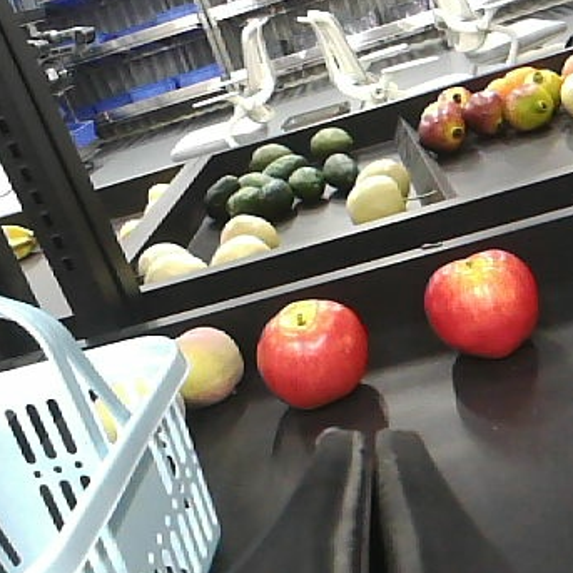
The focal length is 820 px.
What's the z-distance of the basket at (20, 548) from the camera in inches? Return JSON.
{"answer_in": 24.0}
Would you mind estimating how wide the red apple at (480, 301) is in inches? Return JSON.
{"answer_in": 3.7}
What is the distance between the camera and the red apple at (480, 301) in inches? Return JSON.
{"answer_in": 26.9}
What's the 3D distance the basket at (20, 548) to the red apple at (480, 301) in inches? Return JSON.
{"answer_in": 15.6}
